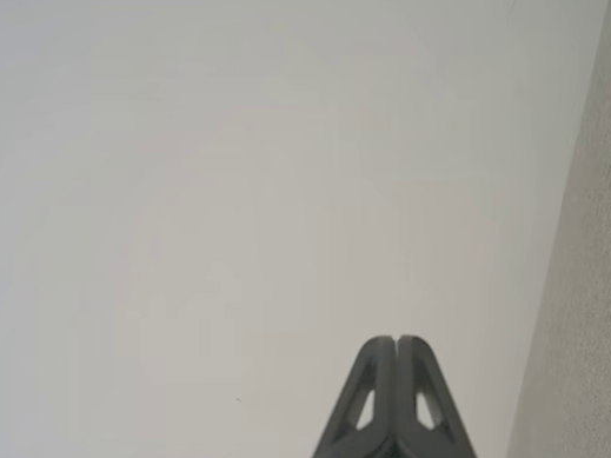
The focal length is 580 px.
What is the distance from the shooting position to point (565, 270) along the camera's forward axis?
13.70 inches

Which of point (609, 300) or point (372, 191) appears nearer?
point (609, 300)

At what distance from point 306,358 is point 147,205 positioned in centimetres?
24.5

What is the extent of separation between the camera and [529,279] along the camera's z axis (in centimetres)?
62.9

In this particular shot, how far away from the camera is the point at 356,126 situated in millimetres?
566

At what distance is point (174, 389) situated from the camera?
0.699 m

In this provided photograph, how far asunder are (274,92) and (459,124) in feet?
0.590

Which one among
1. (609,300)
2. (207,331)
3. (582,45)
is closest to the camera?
(609,300)

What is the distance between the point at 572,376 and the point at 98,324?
20.05 inches

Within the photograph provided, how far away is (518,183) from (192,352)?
15.97 inches

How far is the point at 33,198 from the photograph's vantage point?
0.605 metres

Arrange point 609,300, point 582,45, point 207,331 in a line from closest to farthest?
point 609,300 < point 582,45 < point 207,331

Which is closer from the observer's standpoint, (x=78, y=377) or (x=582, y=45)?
(x=582, y=45)

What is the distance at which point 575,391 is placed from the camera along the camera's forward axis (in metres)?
0.320

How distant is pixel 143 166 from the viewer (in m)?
0.588

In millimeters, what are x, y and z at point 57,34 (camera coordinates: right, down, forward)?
(-211, -166, 538)

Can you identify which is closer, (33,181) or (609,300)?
(609,300)

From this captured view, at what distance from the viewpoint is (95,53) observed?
0.545 metres

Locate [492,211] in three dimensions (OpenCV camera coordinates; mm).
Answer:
(198, -19, 599)

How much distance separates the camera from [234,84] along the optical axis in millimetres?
552

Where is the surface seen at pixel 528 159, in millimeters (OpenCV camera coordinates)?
(226, -71, 571)

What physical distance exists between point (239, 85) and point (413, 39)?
16.5 cm

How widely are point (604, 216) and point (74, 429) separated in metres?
0.662
